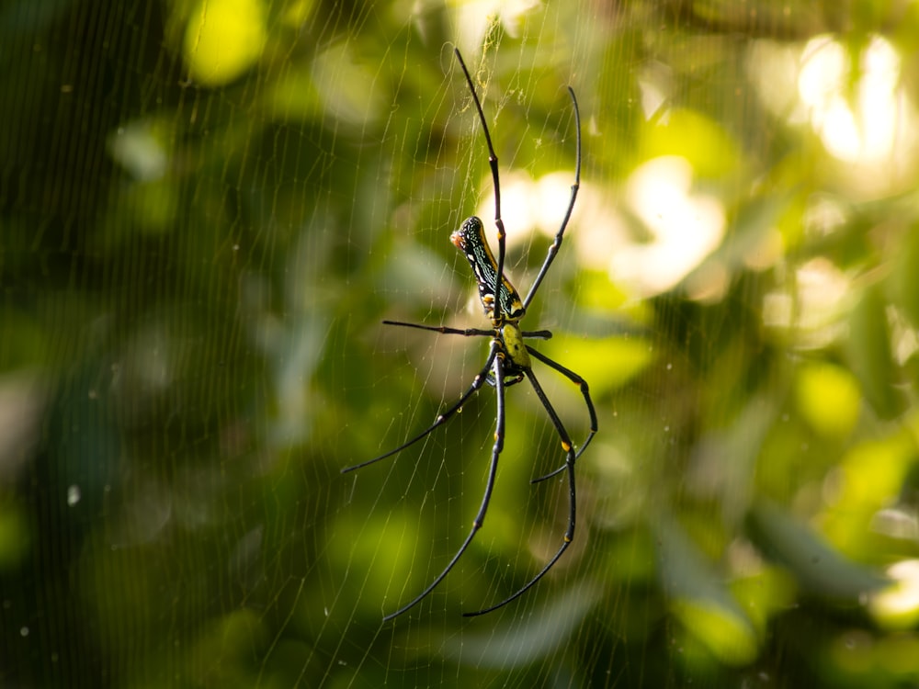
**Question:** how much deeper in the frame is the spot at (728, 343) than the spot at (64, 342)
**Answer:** 0.051 m

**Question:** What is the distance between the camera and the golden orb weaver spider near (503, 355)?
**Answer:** 0.290 m

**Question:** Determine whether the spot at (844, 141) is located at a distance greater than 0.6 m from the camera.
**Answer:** No

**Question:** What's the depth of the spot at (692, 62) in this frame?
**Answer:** 0.389 m

